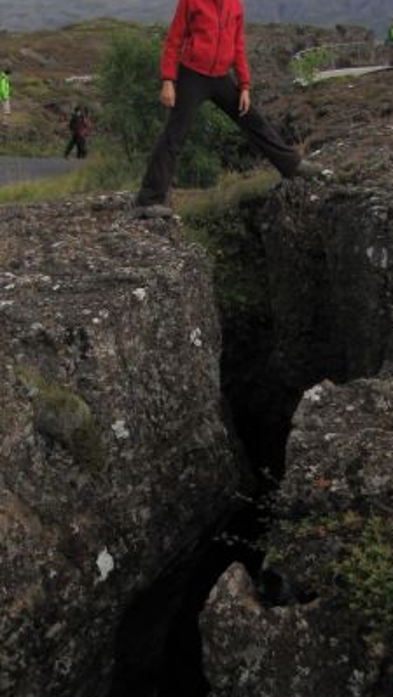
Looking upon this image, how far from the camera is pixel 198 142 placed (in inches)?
748

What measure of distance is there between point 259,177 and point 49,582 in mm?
8473

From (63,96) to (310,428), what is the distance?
54967 mm

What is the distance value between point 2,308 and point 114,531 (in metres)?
2.32

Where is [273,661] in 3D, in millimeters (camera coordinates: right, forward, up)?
(491, 6430, -1997)

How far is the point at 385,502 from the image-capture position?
22.4ft

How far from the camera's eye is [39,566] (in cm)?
756

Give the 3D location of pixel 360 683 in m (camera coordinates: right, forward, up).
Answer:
(1.00, 6.13, -2.05)

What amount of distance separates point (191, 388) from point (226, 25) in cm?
392

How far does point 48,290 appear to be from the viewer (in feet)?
31.6

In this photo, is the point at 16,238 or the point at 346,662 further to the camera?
the point at 16,238

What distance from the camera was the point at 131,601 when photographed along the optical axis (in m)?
8.58

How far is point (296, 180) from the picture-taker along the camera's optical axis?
12.5 metres

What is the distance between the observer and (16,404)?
7948mm

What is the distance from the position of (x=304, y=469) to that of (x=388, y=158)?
6.52m

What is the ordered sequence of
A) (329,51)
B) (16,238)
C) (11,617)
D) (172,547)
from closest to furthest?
(11,617), (172,547), (16,238), (329,51)

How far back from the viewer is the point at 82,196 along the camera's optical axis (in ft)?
44.3

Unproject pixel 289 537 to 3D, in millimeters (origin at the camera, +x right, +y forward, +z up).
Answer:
(630, 6908, -1283)

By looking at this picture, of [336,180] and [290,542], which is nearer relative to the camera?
[290,542]

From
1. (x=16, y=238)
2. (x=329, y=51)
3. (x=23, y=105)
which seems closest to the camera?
(x=16, y=238)

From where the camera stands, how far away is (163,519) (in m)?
8.84

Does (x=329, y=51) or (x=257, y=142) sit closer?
(x=257, y=142)

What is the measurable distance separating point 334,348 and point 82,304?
3.90 metres
